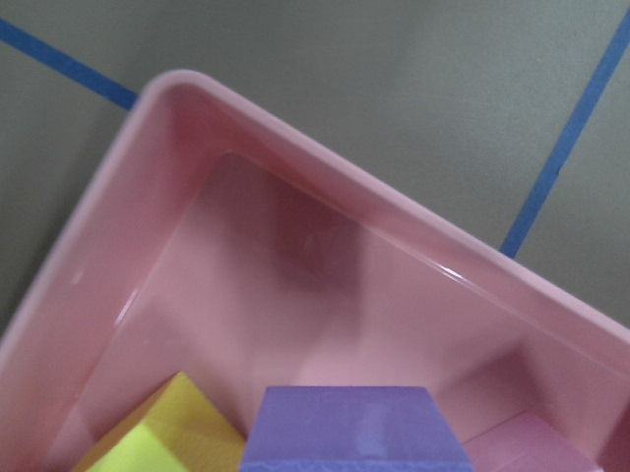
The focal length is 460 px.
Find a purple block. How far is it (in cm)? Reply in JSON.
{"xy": [309, 428], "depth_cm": 13.6}
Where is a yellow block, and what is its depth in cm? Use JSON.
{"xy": [175, 432], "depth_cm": 20.9}
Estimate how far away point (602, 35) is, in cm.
24.6
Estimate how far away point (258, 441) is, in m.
0.129
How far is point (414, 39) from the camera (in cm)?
24.2
